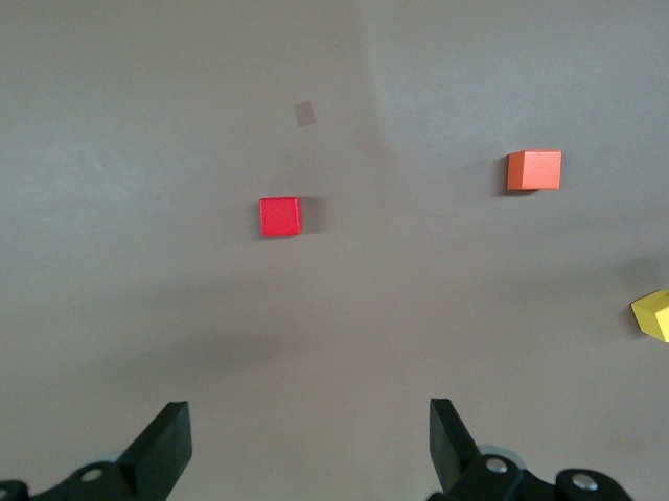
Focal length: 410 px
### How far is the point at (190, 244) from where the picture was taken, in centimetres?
57.7

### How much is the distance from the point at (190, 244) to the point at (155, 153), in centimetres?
13.4

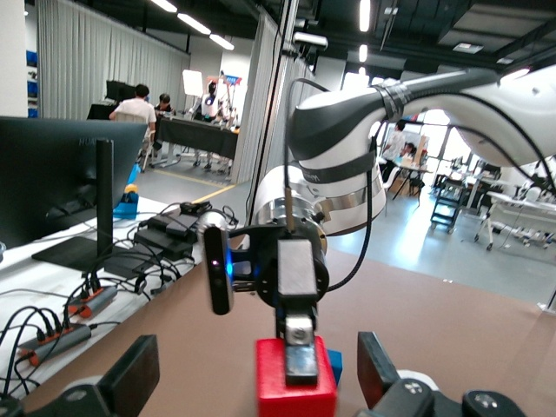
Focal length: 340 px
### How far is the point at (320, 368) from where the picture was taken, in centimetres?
22.2

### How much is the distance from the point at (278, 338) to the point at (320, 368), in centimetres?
4.2

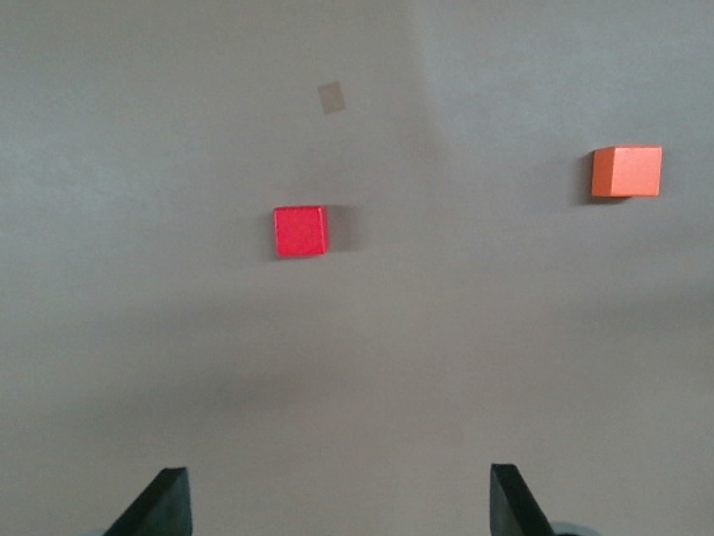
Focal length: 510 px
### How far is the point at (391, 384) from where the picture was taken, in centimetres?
58.3

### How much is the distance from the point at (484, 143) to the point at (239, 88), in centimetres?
26.4

